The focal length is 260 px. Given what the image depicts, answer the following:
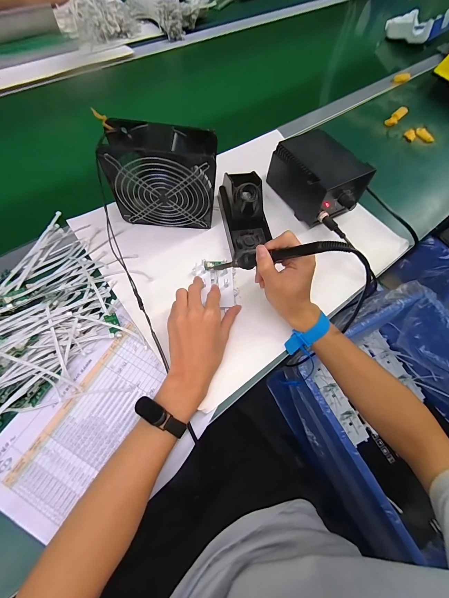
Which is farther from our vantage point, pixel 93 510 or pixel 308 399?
pixel 308 399

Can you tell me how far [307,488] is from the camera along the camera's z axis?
2.415 feet

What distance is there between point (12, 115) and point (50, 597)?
124.4 cm

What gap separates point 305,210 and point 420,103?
20.85 inches

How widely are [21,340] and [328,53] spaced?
1.51 meters

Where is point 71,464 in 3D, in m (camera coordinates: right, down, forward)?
(-0.179, 0.194, 0.303)

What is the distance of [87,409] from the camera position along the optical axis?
0.33m

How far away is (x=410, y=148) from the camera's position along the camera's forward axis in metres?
0.59

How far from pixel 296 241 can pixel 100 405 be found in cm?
32.2

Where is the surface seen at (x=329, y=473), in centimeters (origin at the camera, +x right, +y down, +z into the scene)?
(22.2, 36.9, 54.6)

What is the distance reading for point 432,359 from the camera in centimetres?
65.0

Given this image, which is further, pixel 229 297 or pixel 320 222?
pixel 320 222

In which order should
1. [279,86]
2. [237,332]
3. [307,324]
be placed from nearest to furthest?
[307,324] → [237,332] → [279,86]

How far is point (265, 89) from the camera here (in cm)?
132.1

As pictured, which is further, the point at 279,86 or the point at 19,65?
the point at 279,86

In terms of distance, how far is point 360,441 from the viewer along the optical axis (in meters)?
0.66

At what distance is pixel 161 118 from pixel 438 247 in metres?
1.45

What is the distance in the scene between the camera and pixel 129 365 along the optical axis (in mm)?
357

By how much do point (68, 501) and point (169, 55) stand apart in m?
1.63

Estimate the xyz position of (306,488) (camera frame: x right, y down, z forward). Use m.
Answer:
(0.235, 0.540, 0.737)

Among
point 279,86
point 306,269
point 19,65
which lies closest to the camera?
point 306,269

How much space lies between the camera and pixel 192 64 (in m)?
1.24

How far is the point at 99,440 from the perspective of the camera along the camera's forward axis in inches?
12.45
